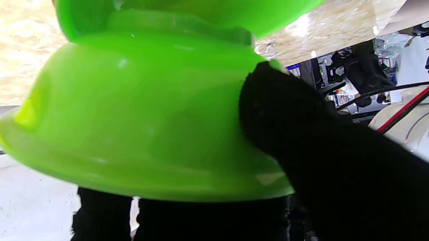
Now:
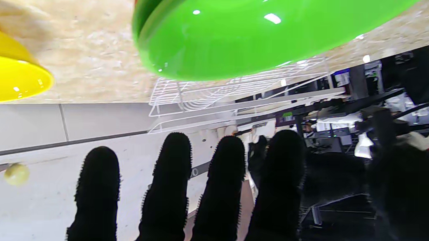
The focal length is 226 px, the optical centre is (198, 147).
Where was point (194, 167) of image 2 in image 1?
hidden
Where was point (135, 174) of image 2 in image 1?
hidden
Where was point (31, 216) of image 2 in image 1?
out of view
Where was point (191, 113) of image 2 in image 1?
hidden
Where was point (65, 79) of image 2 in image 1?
out of view
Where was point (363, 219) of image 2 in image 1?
hidden
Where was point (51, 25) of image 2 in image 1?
out of view
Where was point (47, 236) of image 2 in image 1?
out of view
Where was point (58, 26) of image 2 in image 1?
out of view
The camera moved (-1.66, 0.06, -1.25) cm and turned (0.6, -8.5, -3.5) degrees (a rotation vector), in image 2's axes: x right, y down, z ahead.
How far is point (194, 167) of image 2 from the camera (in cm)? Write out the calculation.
Match in image 1: hidden, so can't triangulate
Estimated depth ≈ 89.9 cm
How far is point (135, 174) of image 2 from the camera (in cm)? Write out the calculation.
Match in image 1: hidden, so can't triangulate
Estimated depth ≈ 68.1 cm
